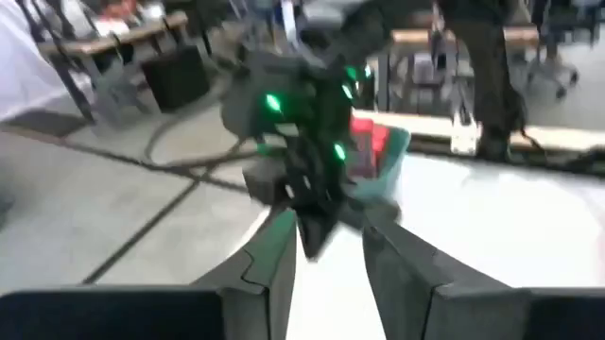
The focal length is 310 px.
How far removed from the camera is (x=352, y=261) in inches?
20.02

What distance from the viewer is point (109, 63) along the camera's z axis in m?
3.06

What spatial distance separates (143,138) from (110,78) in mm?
671

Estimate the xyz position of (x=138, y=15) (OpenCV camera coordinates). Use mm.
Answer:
(-1703, -1615, 3110)

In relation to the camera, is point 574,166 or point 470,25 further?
point 574,166

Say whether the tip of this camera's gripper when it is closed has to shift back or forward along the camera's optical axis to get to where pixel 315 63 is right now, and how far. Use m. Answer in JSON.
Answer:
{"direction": "forward", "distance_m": 0.153}

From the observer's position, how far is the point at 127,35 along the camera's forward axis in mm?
2889

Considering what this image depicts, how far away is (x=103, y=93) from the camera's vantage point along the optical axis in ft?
9.71

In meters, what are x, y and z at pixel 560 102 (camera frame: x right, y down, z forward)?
(2.070, -0.569, 2.450)

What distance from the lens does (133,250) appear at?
1.76 meters

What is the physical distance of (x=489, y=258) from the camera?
47.8 centimetres

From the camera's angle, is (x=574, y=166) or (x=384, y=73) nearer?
(x=574, y=166)

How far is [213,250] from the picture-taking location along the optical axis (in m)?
1.69

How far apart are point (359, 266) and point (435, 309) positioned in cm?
46.2

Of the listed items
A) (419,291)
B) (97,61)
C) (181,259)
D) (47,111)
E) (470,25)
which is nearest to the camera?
(419,291)

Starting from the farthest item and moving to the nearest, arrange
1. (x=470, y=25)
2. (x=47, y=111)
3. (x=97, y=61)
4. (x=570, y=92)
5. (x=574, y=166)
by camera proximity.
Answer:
(x=47, y=111)
(x=97, y=61)
(x=570, y=92)
(x=574, y=166)
(x=470, y=25)

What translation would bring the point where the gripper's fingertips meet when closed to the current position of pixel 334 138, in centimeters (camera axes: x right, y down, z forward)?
(1.8, -5.2, 18.1)

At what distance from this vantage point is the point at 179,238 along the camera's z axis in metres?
1.79

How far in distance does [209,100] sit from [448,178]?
3.24m

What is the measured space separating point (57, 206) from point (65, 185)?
0.29 metres

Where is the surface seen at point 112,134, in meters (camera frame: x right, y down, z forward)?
(-1.940, -0.387, 3.079)

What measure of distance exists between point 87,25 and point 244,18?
2.59 meters

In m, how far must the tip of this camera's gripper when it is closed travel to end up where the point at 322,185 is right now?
0.18

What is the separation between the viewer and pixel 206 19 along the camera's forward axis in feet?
13.17

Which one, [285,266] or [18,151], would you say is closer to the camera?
[285,266]

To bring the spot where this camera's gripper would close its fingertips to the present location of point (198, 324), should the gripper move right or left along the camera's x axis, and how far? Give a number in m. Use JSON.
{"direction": "left", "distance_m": 0.022}

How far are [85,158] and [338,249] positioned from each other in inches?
120.07
